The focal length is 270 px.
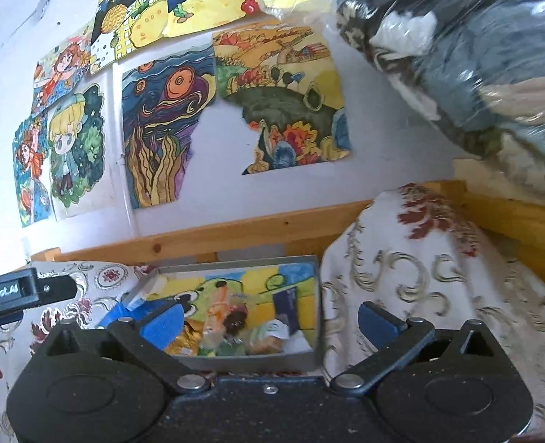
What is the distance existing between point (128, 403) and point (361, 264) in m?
0.369

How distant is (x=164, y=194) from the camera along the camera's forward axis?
1.983 ft

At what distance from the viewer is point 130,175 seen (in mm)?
601

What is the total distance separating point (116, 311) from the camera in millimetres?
412

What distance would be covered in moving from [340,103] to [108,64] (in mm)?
627

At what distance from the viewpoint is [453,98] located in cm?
26.8

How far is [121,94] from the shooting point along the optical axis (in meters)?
0.569

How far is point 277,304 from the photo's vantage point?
419 mm

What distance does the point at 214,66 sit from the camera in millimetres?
545

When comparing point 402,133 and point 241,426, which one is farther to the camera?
point 402,133

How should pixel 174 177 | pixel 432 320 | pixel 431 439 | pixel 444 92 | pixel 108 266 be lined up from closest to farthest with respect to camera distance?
pixel 431 439, pixel 432 320, pixel 444 92, pixel 108 266, pixel 174 177

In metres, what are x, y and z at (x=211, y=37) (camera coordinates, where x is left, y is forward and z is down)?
(0.146, 0.534, -0.451)

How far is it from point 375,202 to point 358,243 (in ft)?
0.262

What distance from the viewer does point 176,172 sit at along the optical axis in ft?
1.949

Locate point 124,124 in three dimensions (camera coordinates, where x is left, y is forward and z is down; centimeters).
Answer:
(37.3, 58.1, -25.2)

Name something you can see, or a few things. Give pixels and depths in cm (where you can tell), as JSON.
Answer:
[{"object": "dark blue packet", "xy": [286, 308]}, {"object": "bag", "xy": [466, 62], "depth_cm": 21.5}]

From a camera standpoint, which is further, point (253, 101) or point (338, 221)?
point (253, 101)

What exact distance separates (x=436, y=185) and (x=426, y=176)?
0.228 feet
